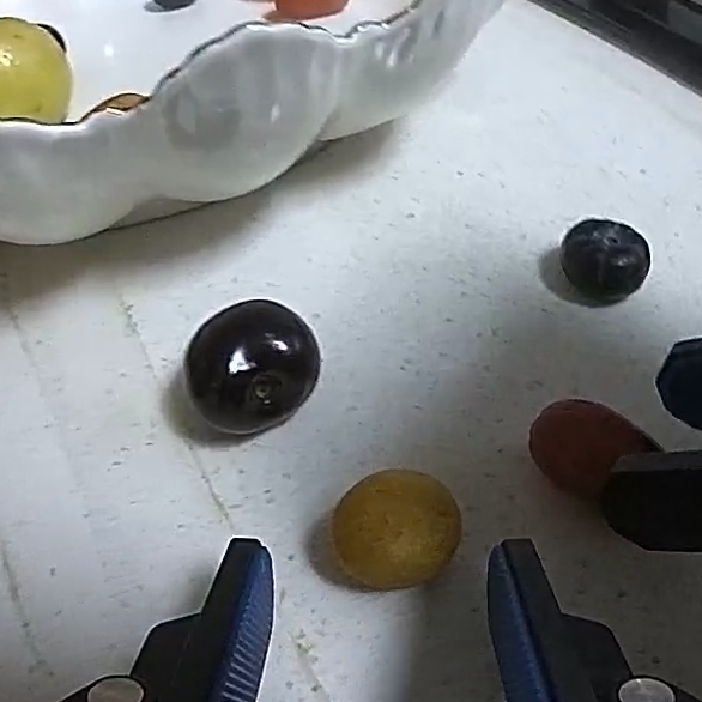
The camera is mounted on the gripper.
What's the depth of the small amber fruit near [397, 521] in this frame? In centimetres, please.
about 12.3 centimetres
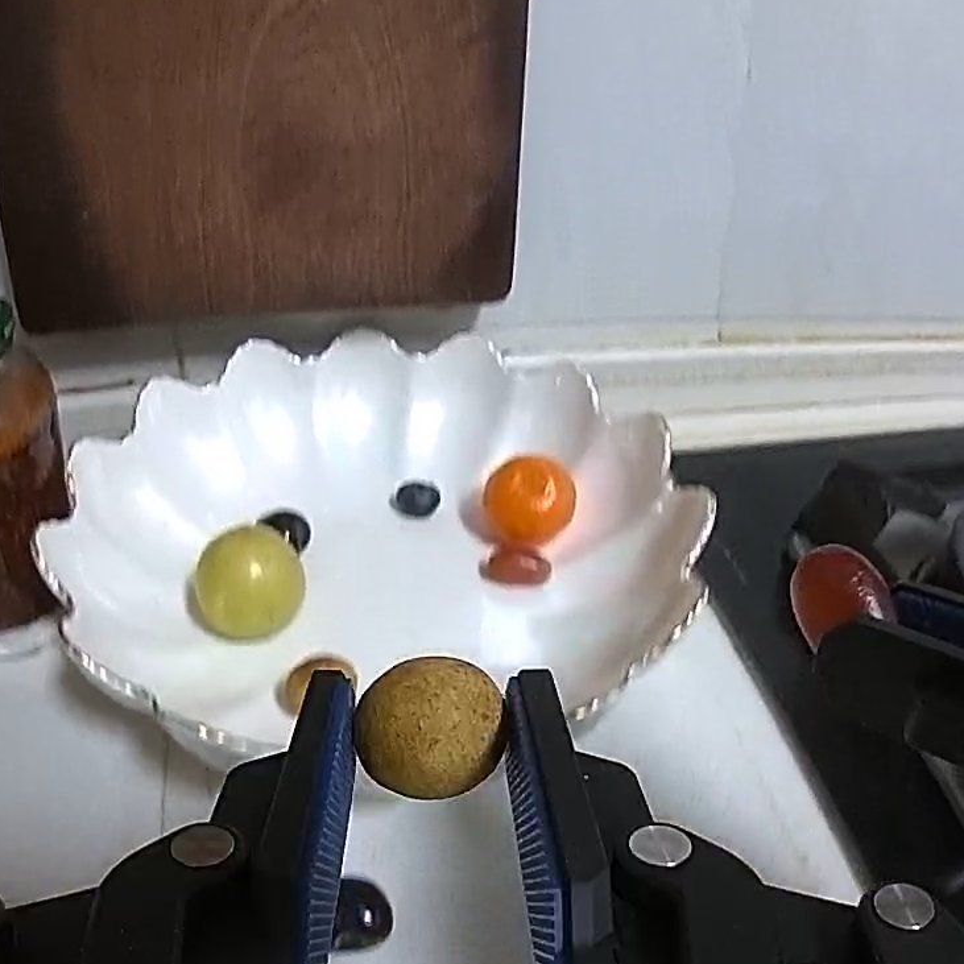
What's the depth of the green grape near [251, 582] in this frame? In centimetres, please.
about 32.6 centimetres
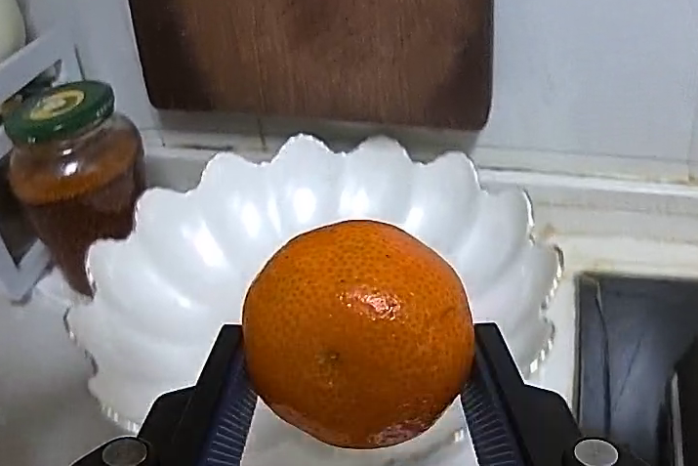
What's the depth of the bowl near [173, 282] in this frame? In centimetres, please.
about 39.1 centimetres
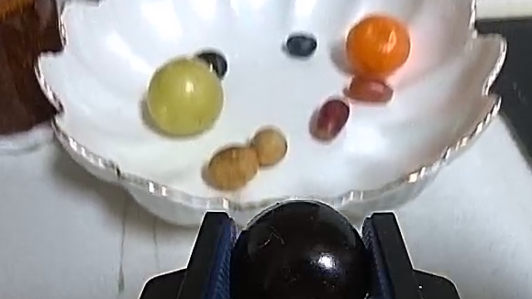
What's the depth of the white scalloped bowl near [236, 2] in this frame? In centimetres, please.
about 44.5 centimetres
